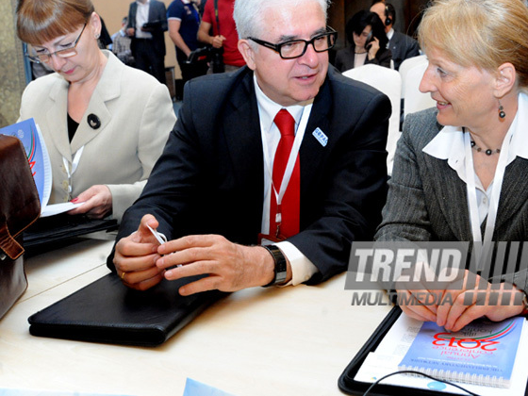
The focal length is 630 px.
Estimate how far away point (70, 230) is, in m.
1.663
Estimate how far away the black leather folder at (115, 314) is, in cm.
120.7
